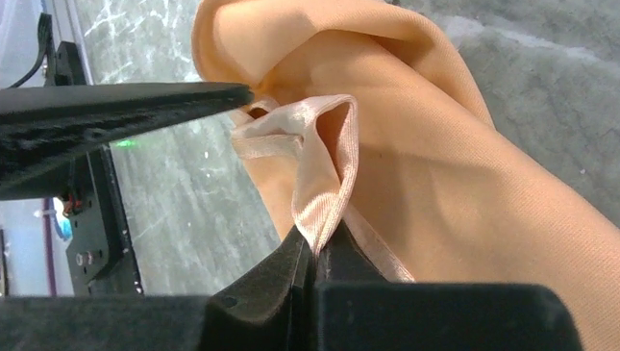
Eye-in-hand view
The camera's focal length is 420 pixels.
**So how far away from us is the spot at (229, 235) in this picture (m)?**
0.22 m

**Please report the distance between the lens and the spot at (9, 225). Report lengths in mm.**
576 mm

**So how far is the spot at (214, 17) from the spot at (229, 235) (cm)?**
11 cm

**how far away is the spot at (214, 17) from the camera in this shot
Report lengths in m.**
0.15 m

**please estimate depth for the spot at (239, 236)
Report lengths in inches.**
8 in

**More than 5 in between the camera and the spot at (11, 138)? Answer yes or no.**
no

